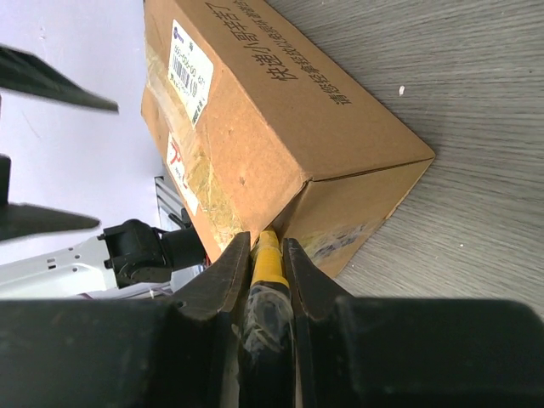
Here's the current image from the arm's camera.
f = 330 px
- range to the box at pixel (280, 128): 14.9 centimeters.
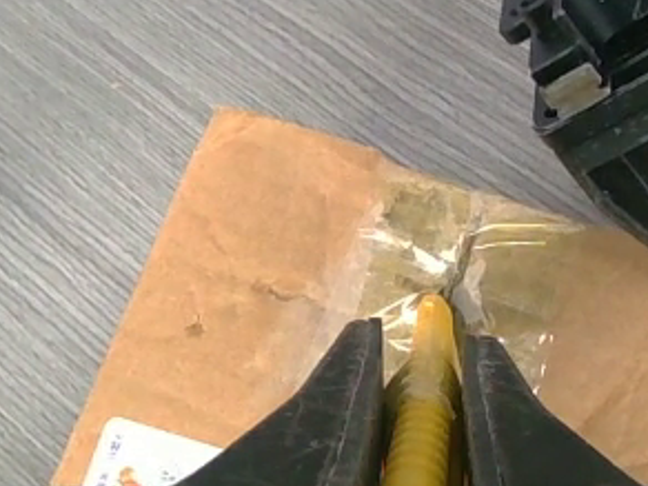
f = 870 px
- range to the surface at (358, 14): 32.9 centimeters.
